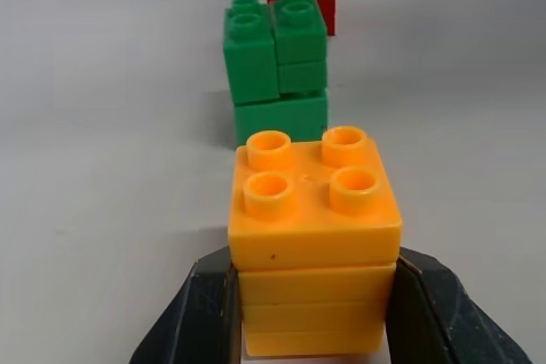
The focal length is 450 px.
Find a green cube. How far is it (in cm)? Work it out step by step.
Location: (251, 61)
Endpoints: (223, 52), (273, 45)
Size in pixels = √((273 - 223)² + (52 - 45)²) = 50 px
Physical size ≈ 1.5 cm
Distance from the camera = focal length × physical size / size in pixels = 450 × 1.5 / 50 = 13.5 cm
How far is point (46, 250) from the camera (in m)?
0.124
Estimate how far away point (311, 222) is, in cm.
8.0
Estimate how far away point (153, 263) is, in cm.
10.9
